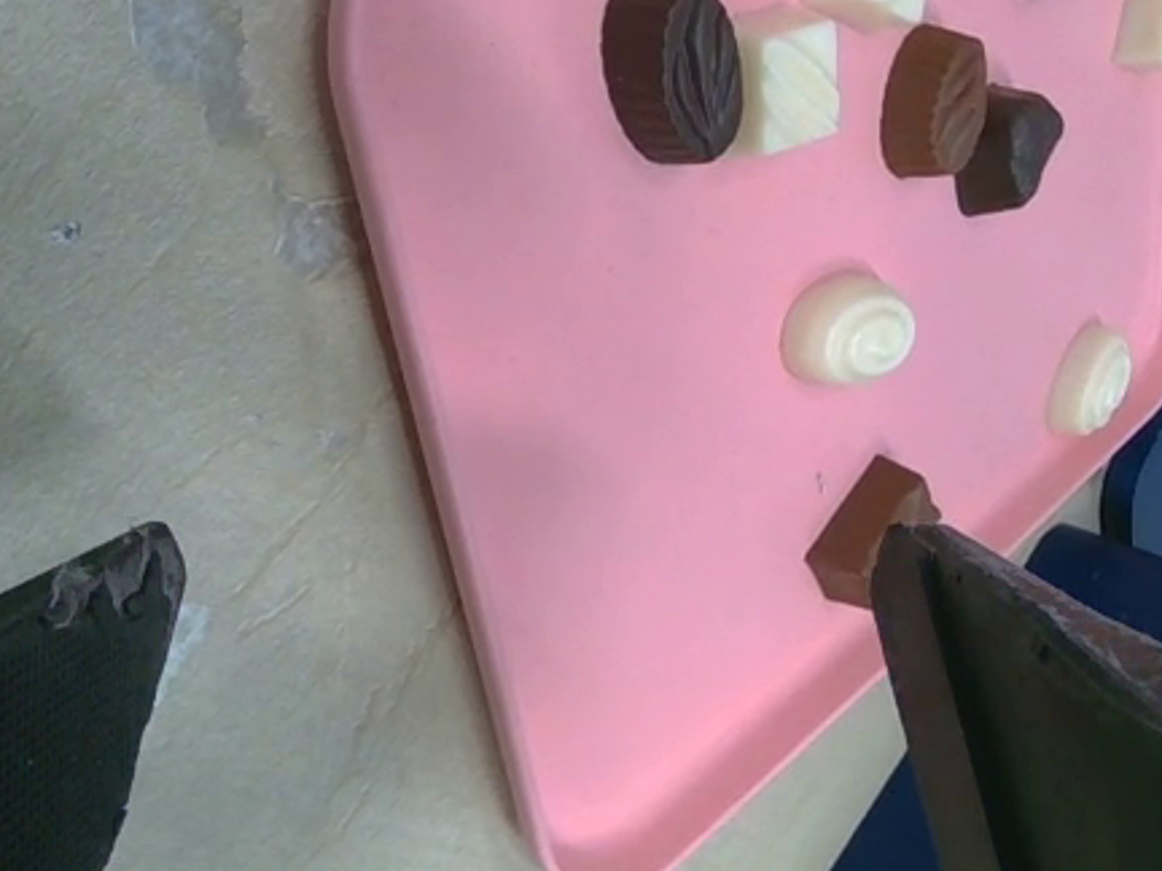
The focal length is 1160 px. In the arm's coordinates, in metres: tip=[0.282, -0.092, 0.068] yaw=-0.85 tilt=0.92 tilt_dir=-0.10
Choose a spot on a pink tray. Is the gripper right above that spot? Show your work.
Pink tray: at (646, 466)
Spot straight below the gripper: (313, 441)
Offset right in the image ≈ 0.076 m
Offset up in the image ≈ -0.021 m
Image right, in the arm's axes = (cos(yaw), sin(yaw)) = (cos(-0.85), sin(-0.85)) = (0.660, -0.751)
Image up, in the arm's axes = (-sin(yaw), cos(yaw)) = (0.751, 0.660)
Move = offset right * image right + offset up * image up = 0.076 * (0.660, -0.751) + (-0.021) * (0.751, 0.660) = (0.034, -0.071) m
Goal = tip + move = (0.282, -0.092) + (0.034, -0.071) = (0.316, -0.163) m
Length of the move = sqrt(0.034^2 + (-0.071)^2) = 0.079 m
Lined up (within 0.02 m)? 0.079 >= 0.02, so no
